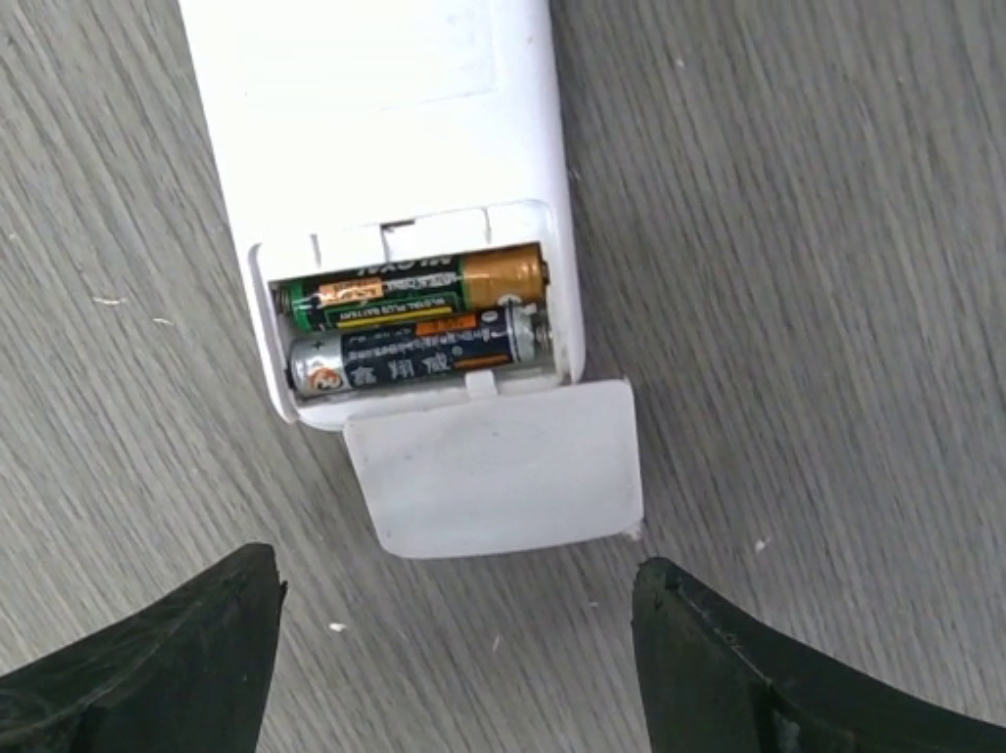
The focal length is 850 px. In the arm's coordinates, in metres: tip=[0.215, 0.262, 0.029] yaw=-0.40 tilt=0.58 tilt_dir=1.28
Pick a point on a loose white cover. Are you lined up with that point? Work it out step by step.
Loose white cover: at (498, 472)
Spot straight below the gripper: (455, 547)
Offset right in the image ≈ 0.009 m
Offset up in the image ≈ 0.016 m
Image right, in the arm's axes = (cos(yaw), sin(yaw)) = (cos(-0.40), sin(-0.40)) = (0.921, -0.389)
Image up, in the arm's axes = (-sin(yaw), cos(yaw)) = (0.389, 0.921)
Move = offset right × image right + offset up × image up = 0.009 × (0.921, -0.389) + 0.016 × (0.389, 0.921) = (0.015, 0.011) m
New position = tip + move = (0.215, 0.262) + (0.015, 0.011) = (0.230, 0.273) m
Length of the move = √(0.015² + 0.011²) = 0.019 m
Lined up (within 0.02 m)? 0.019 < 0.02, so yes
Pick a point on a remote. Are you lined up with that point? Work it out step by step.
Remote: at (374, 108)
Spot straight below the gripper: (455, 547)
Offset right in the image ≈ -0.011 m
Offset up in the image ≈ 0.075 m
Image right, in the arm's axes = (cos(yaw), sin(yaw)) = (cos(-0.40), sin(-0.40)) = (0.921, -0.389)
Image up, in the arm's axes = (-sin(yaw), cos(yaw)) = (0.389, 0.921)
Move = offset right × image right + offset up × image up = -0.011 × (0.921, -0.389) + 0.075 × (0.389, 0.921) = (0.019, 0.073) m
New position = tip + move = (0.215, 0.262) + (0.019, 0.073) = (0.234, 0.335) m
Length of the move = √(0.019² + 0.073²) = 0.075 m
Lined up (within 0.02 m)? 0.075 ≥ 0.02, so no
